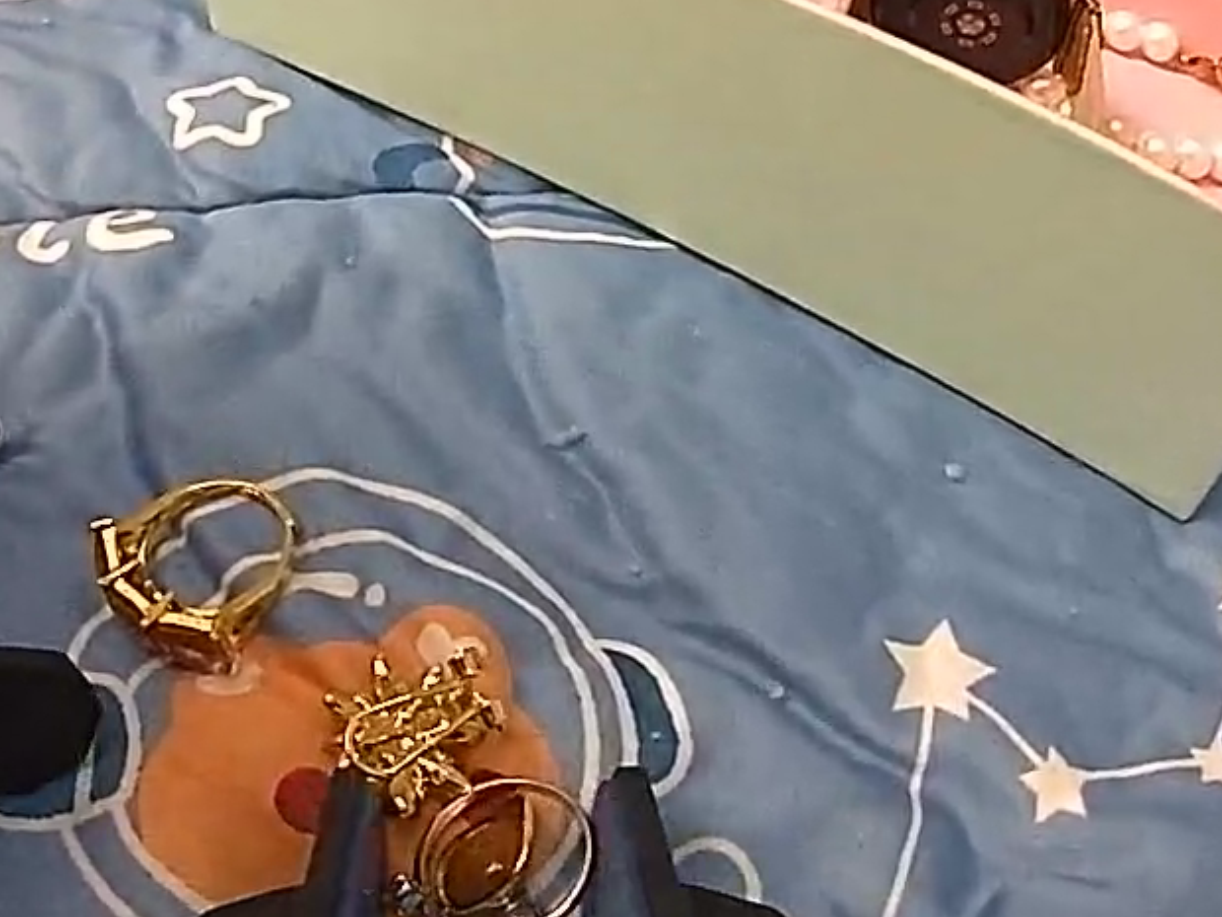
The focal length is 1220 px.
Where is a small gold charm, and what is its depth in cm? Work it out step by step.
Position in the image: (403, 734)
Opposite edges: (336, 755), (491, 698)
Size in pixels = sqrt((491 - 336)^2 + (755 - 698)^2) = 165 px
Actual size ≈ 1.9 cm
Depth = focal length * actual size / size in pixels = 1220 * 1.9 / 165 = 14.0 cm
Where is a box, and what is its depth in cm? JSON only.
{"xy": [643, 111], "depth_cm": 17.4}
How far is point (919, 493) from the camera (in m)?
0.155
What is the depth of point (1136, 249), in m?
0.136
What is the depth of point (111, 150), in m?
0.199
